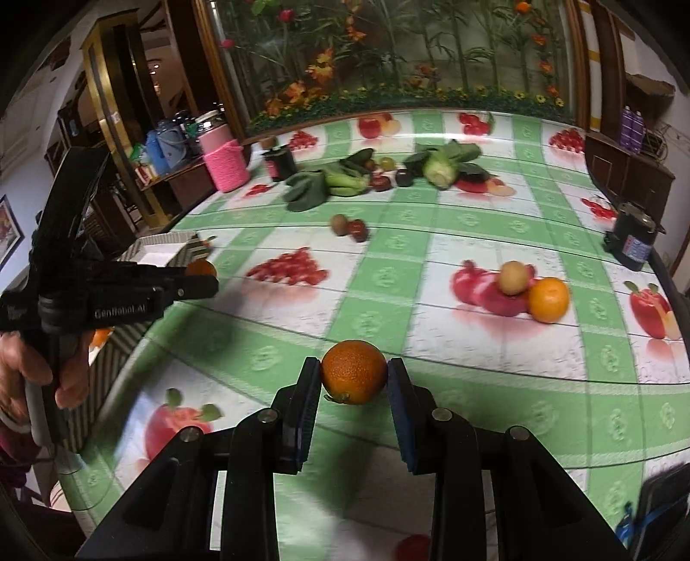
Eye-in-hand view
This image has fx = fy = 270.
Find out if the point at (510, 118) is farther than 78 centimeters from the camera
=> no
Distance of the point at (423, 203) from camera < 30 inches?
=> yes
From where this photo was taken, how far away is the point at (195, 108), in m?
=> It's 1.078 meters away.
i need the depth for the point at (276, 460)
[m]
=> It's about 0.063 meters away.
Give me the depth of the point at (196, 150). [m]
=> Somewhere near 1.292 meters.
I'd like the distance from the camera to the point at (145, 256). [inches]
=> 15.1 inches or so.
